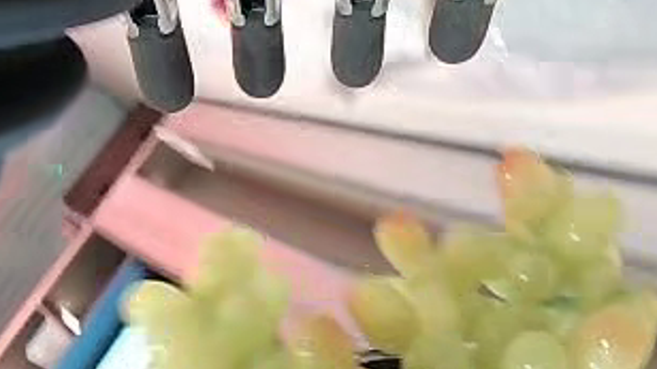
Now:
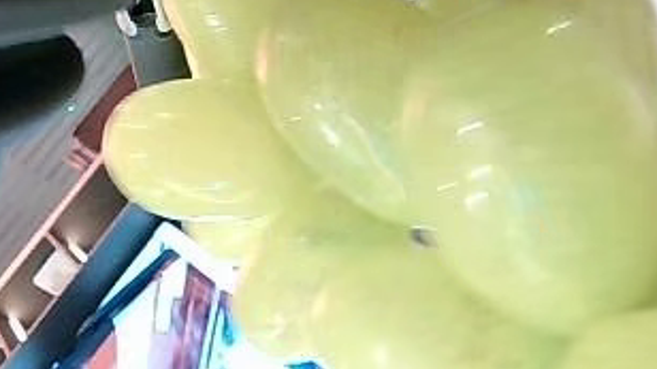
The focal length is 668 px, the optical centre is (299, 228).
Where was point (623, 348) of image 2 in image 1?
out of view
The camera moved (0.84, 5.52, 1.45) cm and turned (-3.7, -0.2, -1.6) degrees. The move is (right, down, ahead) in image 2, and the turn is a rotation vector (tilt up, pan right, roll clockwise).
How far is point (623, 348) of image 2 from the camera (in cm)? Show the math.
Match in image 1: out of view, so can't triangulate
Estimated depth ~ 5.0 cm
